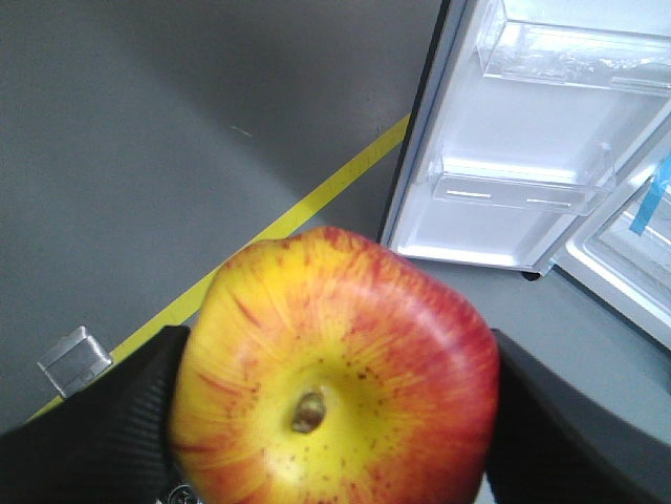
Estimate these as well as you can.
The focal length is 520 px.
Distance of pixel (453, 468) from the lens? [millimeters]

101

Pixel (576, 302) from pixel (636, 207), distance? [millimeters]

298

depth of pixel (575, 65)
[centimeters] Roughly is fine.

61

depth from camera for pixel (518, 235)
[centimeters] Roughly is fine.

108

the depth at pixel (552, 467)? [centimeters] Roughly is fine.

8

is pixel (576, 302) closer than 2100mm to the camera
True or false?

True.

